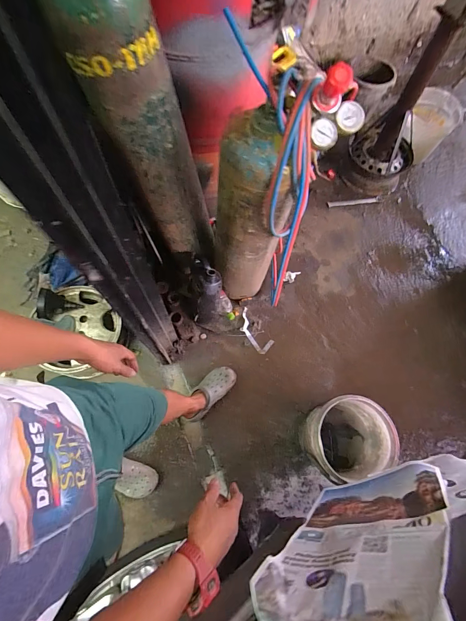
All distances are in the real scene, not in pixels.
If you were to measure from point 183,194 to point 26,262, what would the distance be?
973mm

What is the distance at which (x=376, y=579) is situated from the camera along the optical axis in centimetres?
46.9

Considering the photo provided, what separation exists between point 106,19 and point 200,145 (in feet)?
1.744

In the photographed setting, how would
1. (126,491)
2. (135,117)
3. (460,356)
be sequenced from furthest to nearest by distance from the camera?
1. (460,356)
2. (126,491)
3. (135,117)

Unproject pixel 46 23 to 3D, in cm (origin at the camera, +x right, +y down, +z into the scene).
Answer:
(-39.2, -60.2, 63.9)

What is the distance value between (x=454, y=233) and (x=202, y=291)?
154.1cm

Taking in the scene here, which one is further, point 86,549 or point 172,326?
point 172,326

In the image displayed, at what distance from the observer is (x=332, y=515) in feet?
2.372

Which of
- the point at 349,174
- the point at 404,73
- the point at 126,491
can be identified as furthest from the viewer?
the point at 404,73

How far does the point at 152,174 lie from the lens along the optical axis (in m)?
0.945

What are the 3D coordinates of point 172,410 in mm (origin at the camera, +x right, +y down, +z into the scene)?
(-208, 346, 1055)

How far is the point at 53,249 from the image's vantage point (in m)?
1.536

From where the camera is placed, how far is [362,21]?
1.790 meters

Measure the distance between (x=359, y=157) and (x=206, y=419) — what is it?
1.644 m

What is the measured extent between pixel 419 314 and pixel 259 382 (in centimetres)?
91.9

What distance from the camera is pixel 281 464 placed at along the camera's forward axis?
1.299 m

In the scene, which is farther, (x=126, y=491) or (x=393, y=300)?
(x=393, y=300)

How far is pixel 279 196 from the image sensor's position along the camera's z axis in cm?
88.3

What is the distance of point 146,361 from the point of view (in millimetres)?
1433

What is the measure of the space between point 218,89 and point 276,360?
1105 mm

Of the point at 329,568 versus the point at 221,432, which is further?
the point at 221,432

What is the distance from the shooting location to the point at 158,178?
3.177 feet

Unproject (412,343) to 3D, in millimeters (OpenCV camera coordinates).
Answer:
(897, 166, 1525)
